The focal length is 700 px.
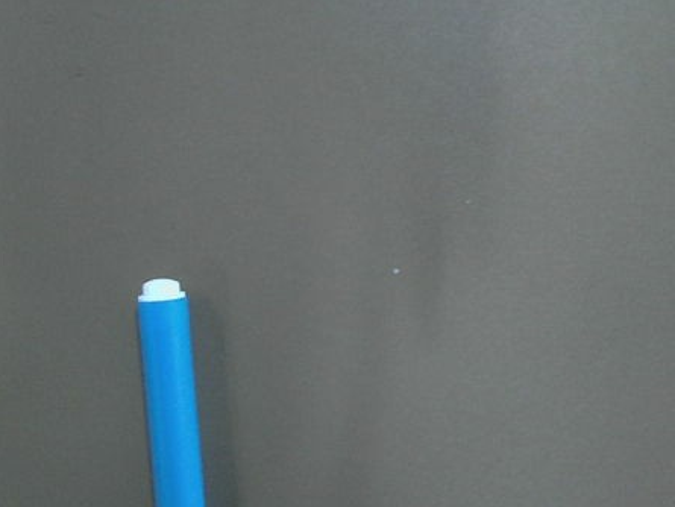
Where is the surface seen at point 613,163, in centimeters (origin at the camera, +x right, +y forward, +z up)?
(9.3, 23.8, 3.1)

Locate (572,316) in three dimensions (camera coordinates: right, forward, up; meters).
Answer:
(0.079, 0.239, -0.021)

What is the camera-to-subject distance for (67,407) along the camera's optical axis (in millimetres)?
240

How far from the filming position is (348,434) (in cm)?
24.0

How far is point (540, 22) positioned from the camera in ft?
0.774

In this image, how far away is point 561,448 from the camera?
0.240m

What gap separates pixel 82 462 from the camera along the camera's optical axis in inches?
9.45

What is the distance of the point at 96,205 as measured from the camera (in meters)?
0.237

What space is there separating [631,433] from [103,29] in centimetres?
22.5

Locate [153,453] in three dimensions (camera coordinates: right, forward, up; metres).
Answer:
(-0.060, 0.230, -0.065)

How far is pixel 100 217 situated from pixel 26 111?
1.78 inches

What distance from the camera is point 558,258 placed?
239 mm

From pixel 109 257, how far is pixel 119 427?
58 millimetres

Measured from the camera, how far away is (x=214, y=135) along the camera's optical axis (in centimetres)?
23.7

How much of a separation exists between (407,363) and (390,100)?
3.51 inches

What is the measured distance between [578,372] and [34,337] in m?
0.185

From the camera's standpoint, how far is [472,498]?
9.47 inches

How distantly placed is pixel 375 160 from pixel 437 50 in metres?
0.043
